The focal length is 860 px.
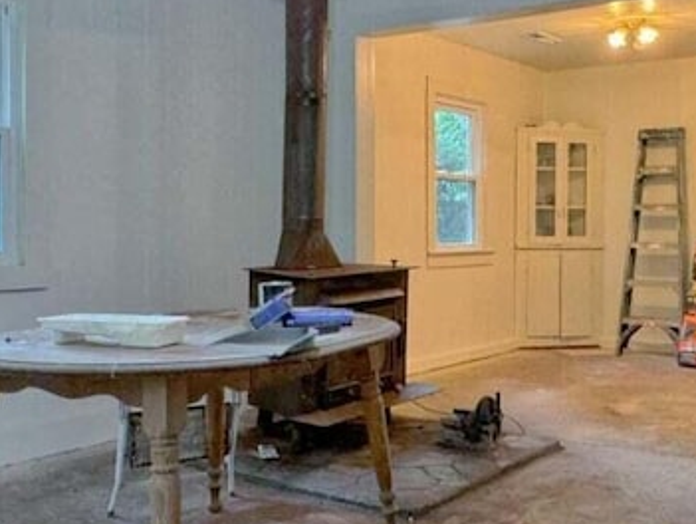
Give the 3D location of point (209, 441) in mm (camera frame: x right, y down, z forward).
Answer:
(-503, 658, 3268)

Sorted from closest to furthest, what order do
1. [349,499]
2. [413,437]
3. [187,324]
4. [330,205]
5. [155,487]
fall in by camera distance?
[155,487] < [187,324] < [349,499] < [413,437] < [330,205]

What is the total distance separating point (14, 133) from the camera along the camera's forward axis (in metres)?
3.85

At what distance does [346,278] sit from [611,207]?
13.0ft

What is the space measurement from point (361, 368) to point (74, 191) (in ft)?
6.42

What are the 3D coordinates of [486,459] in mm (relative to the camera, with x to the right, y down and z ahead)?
(608, 860, 3746)

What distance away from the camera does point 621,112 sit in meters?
7.12

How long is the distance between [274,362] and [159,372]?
0.92 feet

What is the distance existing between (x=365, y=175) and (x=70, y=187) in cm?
161

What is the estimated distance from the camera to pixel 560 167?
7154 millimetres

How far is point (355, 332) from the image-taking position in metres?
2.52

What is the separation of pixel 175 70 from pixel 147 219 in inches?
30.5

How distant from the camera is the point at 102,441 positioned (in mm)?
4244

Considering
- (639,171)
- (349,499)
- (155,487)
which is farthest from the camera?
(639,171)

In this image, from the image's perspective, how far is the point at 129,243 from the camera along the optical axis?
4.32 m

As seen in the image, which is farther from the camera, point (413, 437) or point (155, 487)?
point (413, 437)

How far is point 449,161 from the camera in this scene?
21.4 ft

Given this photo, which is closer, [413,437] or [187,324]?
[187,324]

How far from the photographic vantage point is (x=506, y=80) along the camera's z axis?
696cm

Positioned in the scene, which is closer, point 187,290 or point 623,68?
point 187,290

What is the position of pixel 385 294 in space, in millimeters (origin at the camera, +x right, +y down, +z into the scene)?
(189, 159, 4238)

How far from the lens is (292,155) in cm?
416

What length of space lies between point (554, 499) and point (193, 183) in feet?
8.02
